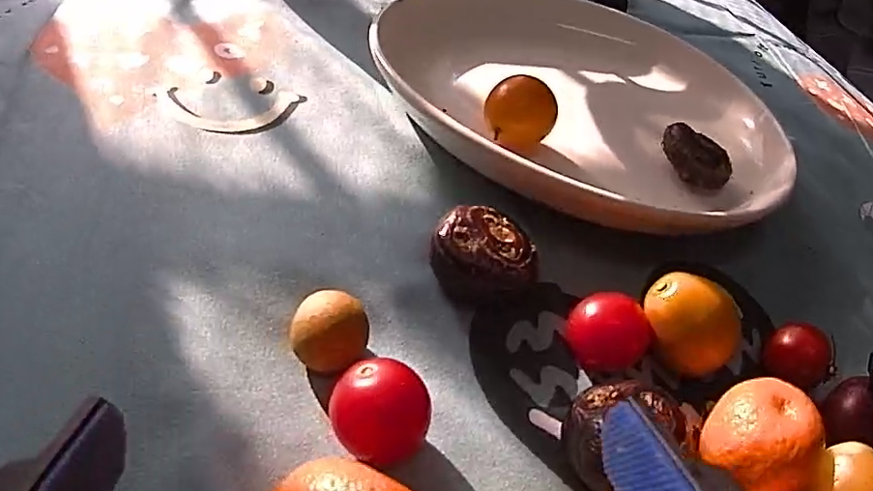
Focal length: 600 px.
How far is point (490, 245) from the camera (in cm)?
21.2
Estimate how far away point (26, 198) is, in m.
0.225
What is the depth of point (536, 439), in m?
0.182
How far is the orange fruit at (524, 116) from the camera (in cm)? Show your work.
Actual size ≈ 3.4 cm
Edge pixels: (492, 88), (547, 135)
Size in the image = √((547 - 492)² + (135 - 88)²) = 72 px
Distance from the camera = focal length × actual size / size in the image = 600 × 3.4 / 72 = 28.3 cm
